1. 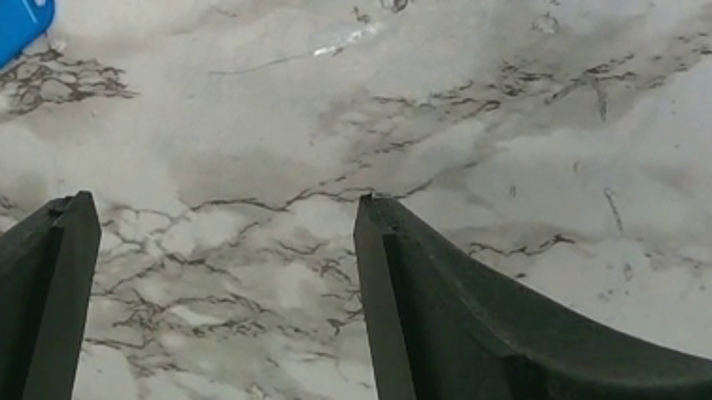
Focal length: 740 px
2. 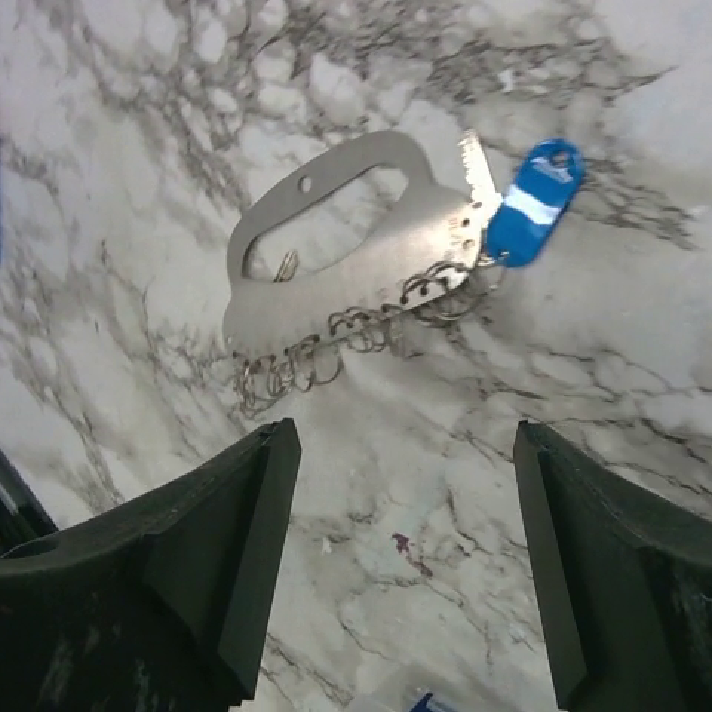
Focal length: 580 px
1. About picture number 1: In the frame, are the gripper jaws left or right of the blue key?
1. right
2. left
1. right
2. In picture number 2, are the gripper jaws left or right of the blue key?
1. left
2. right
1. left
